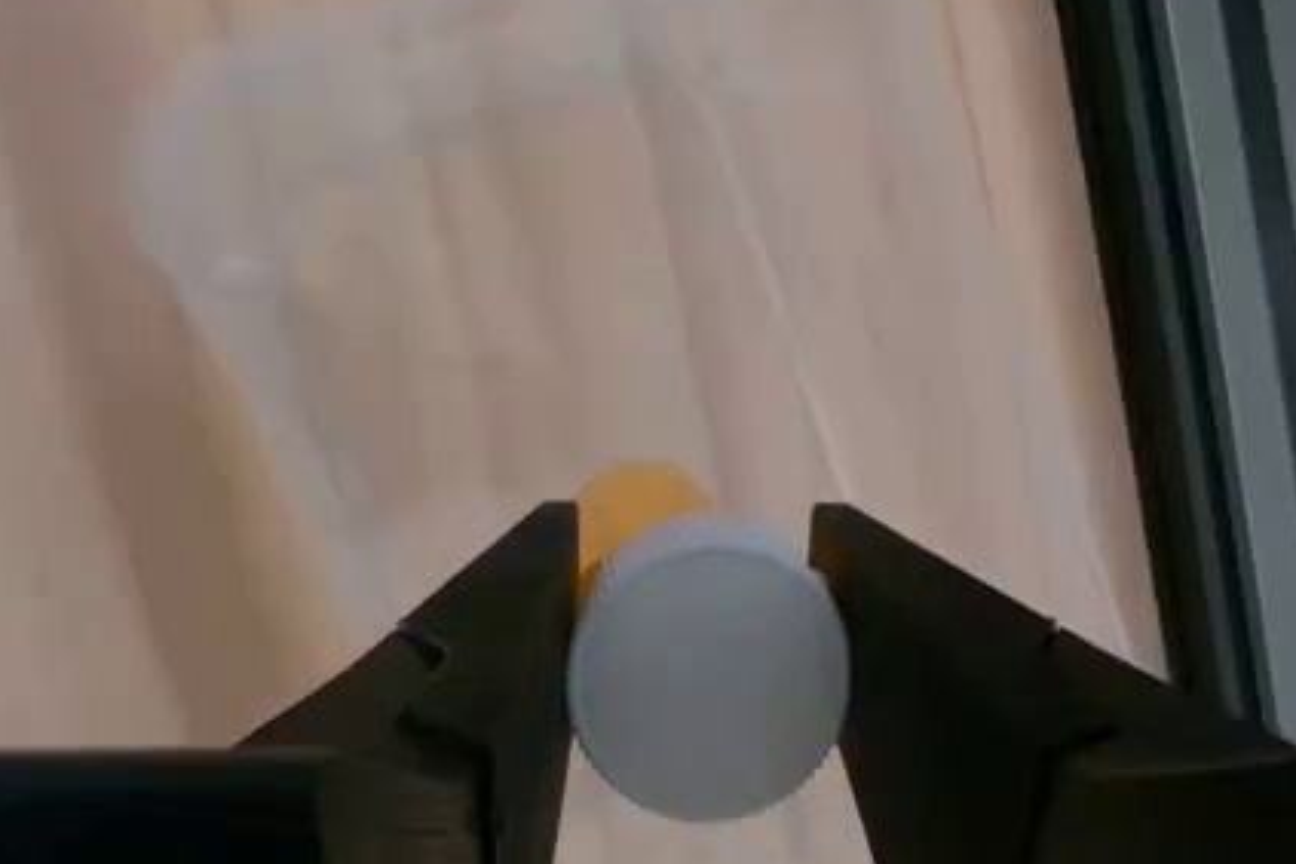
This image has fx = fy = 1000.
Let's figure out how wide the bottle located at x=703, y=666 is.
(A) 2.4 cm
(B) 4.8 cm
A
